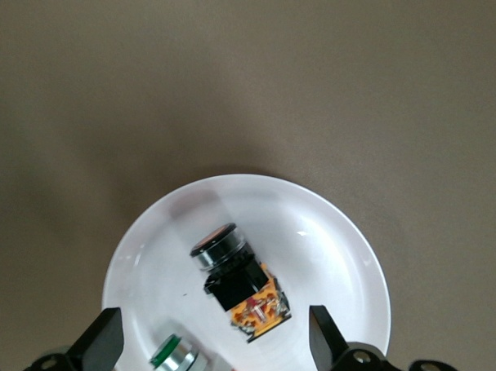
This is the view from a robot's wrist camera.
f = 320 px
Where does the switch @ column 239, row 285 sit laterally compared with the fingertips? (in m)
0.013 m to the right or so.
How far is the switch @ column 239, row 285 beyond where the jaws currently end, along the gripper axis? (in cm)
2.5 cm from the fingertips.
